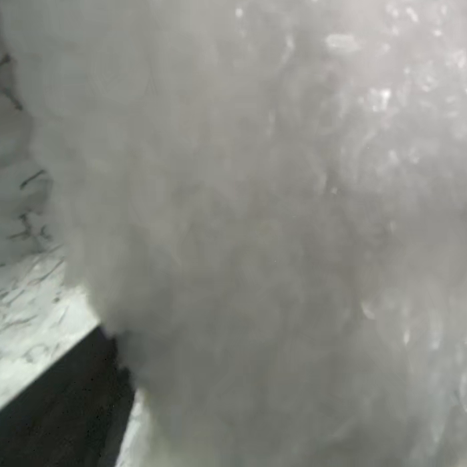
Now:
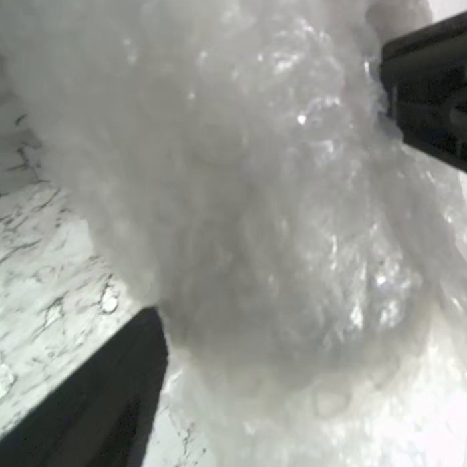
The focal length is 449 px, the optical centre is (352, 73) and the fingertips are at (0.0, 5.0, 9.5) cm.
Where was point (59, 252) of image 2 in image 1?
[54, 330]
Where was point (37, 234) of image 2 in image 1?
[33, 310]
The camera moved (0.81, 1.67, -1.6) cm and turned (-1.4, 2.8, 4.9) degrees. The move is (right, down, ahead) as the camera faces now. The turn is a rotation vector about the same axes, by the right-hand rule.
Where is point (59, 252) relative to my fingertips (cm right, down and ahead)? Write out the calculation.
In image 1: (54, 330)
Lens distortion: small
Corrected for the turn = (54, 330) rotated by (1.4, -2.8, -4.9) degrees = (49, 350)
Parallax in y = 350 - 252 = 98 px
Pixels from centre = 350 - 73 = 277 px
Depth = (focal length · move down - pixels from centre · move ahead) / parallax = (449 · 1.67 - 277 · (-1.6)) / 98 = (749.83 - (-443.2)) / 98 = 1193.03 / 98 = 12.2 cm
Right of the camera ≈ -8.0 cm
Down from the camera ≈ 4.5 cm
Offset = (right, down, depth) - fingertips = (-8.0, 4.5, 12.2) - (0.0, 5.0, 9.5) = (-8.0, -0.5, 2.7) cm
Between the fingers? no
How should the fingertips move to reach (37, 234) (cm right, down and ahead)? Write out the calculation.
In image 1: (33, 310)
Lens distortion: small
Corrected for the turn = (33, 310) rotated by (1.4, -2.8, -4.9) degrees = (25, 332)
Parallax in y = 332 - 234 = 98 px
Pixels from centre = 332 - 73 = 259 px
Depth = (focal length · move down - pixels from centre · move ahead) / parallax = (449 · 1.67 - 259 · (-1.6)) / 98 = (749.83 - (-414.4)) / 98 = 1164.23 / 98 = 11.9 cm
Right of the camera ≈ -8.4 cm
Down from the camera ≈ 4.0 cm
Offset = (right, down, depth) - fingertips = (-8.4, 4.0, 11.9) - (0.0, 5.0, 9.5) = (-8.4, -1.0, 2.4) cm
Between the fingers? no
